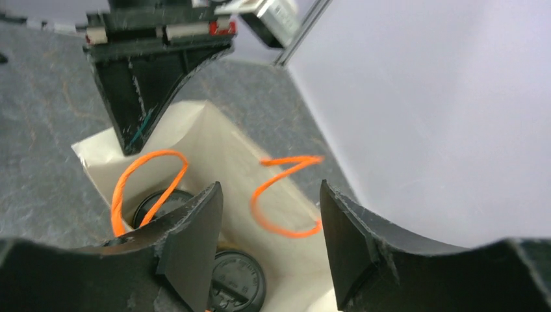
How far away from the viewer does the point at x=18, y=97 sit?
Roughly 44.4 cm from the viewpoint.

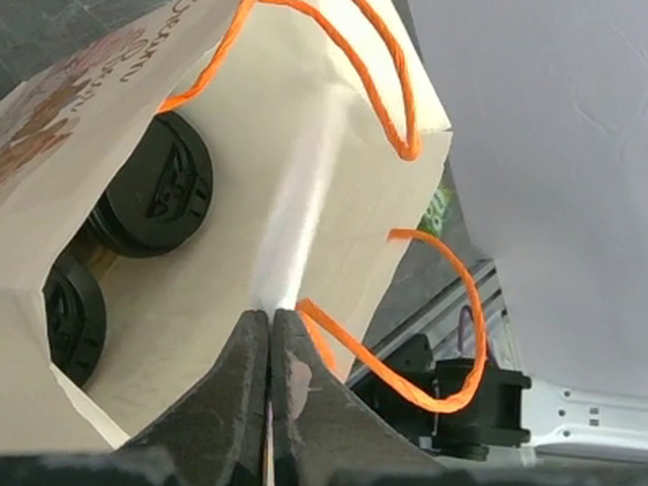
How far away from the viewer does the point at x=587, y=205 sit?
Roughly 85.4 cm from the viewpoint.

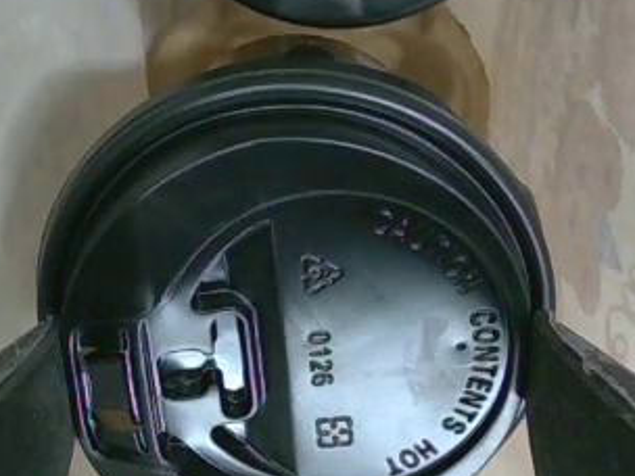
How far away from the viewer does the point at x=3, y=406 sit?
Roughly 10.6 cm from the viewpoint.

